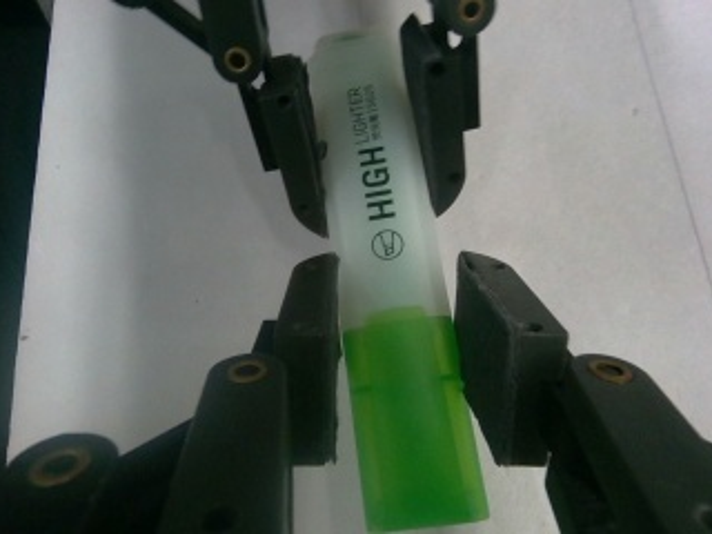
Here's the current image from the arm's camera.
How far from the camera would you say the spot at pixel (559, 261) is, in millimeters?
Somewhere near 141 mm.
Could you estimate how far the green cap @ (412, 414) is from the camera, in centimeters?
Approximately 7.8 cm.
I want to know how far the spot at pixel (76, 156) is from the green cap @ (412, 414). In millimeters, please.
roughly 136 mm
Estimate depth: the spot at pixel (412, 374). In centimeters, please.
Maybe 7.9 cm.
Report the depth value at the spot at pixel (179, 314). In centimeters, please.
I'd say 13.9 cm.
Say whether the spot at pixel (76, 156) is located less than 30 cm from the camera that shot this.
Yep.
